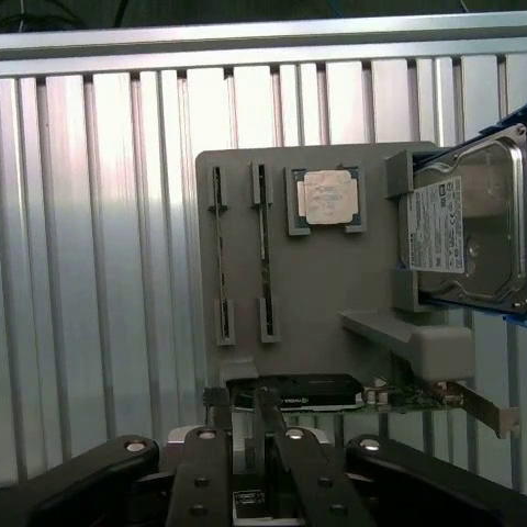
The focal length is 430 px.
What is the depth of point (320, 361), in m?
0.36
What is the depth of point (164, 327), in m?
0.37
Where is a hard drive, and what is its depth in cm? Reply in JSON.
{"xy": [478, 227], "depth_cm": 25.4}
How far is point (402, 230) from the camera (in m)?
0.35
